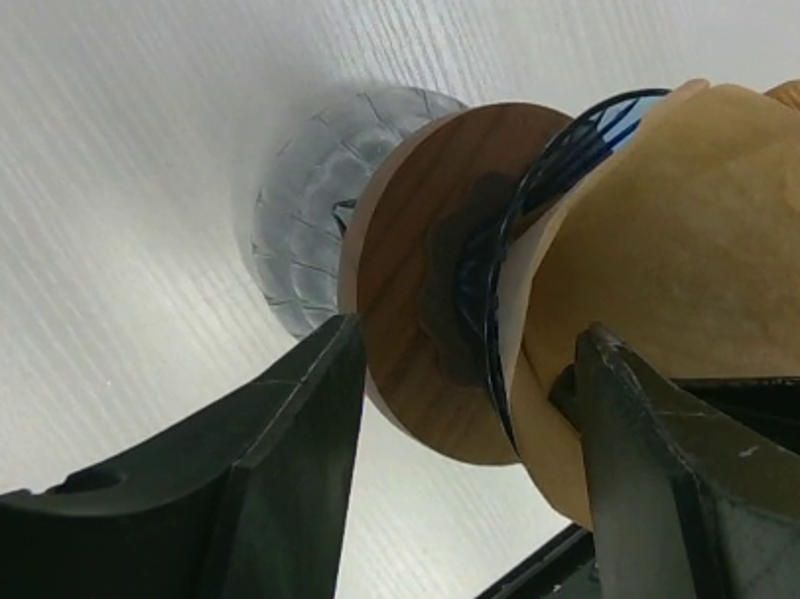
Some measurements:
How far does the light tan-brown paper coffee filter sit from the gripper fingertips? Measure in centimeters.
7.0 centimetres.

